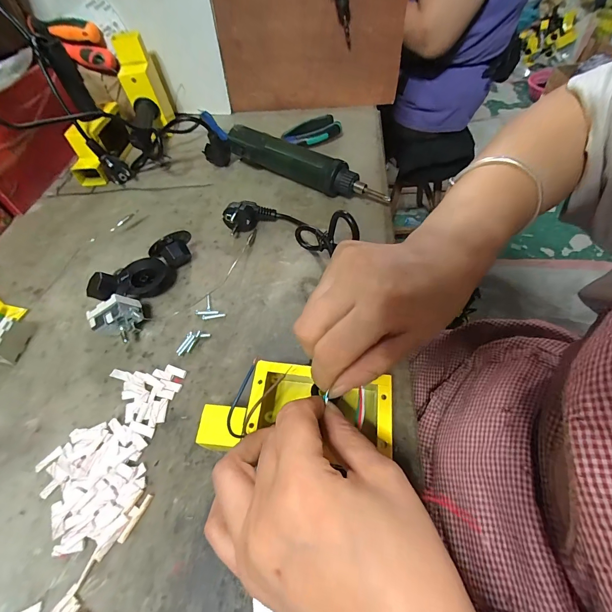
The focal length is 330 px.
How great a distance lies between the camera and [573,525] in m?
0.187

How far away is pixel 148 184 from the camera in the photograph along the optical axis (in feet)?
1.552

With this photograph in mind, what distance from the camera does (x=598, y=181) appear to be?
10.06 inches

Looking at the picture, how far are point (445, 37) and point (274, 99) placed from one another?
20.68 inches

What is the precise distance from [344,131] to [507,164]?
33.5 cm

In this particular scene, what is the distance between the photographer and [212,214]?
425 millimetres

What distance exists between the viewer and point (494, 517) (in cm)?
28.4

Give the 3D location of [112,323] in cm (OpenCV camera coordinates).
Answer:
(-17.5, 1.6, 29.6)

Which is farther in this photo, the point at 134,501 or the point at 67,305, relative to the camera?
the point at 67,305

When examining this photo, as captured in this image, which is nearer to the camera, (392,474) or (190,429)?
(392,474)

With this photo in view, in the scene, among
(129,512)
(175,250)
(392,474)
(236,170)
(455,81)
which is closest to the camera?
(392,474)

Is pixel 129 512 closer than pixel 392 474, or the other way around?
pixel 392 474

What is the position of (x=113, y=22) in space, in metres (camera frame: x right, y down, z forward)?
(-0.291, -0.429, 0.495)

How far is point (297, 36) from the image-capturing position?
511mm

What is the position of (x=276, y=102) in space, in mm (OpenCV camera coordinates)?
(-52, -358, 578)

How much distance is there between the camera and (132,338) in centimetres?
31.7

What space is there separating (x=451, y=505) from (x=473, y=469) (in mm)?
43

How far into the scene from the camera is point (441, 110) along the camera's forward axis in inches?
37.63

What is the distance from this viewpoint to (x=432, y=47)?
2.633 ft

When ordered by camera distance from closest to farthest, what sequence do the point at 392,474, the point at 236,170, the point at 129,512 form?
the point at 392,474 < the point at 129,512 < the point at 236,170

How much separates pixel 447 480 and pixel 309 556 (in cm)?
26.6

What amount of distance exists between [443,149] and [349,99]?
587 millimetres

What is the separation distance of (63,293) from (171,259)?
0.420 ft
